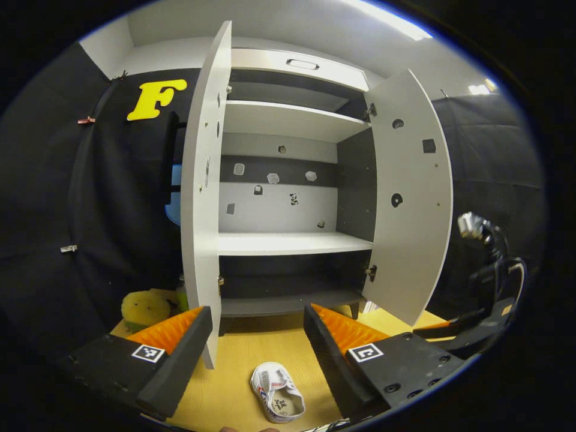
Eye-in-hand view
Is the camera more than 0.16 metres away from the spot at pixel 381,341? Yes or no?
no
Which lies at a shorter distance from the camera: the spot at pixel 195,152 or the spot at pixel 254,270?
the spot at pixel 195,152
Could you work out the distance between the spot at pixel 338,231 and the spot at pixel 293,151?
0.419 metres
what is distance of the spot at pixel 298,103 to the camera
0.696 metres
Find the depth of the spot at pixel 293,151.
0.748 metres
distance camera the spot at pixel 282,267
0.734 metres
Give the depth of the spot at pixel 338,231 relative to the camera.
0.789 metres
